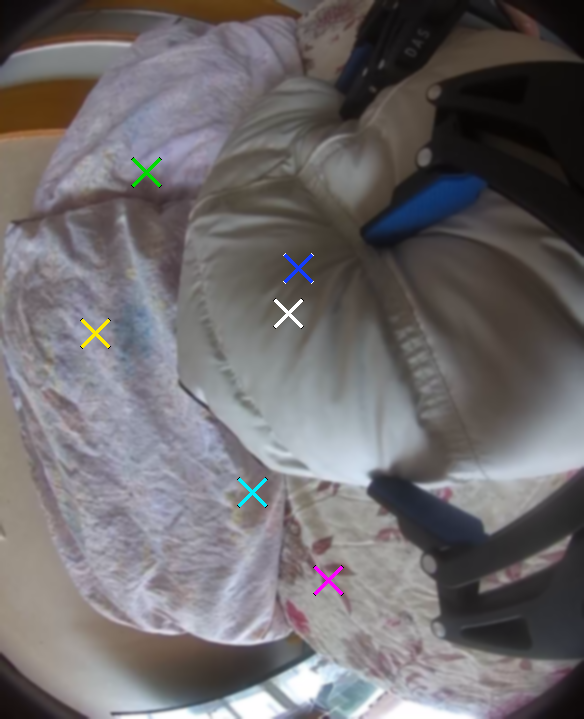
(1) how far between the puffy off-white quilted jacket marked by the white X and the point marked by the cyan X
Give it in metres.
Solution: 0.205
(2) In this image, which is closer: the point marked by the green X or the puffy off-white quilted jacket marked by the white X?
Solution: puffy off-white quilted jacket marked by the white X
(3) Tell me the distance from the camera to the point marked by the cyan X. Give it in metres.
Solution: 0.242
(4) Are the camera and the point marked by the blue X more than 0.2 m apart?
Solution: No
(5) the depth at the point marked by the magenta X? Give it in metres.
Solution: 0.219
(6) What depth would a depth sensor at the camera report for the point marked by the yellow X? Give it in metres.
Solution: 0.202
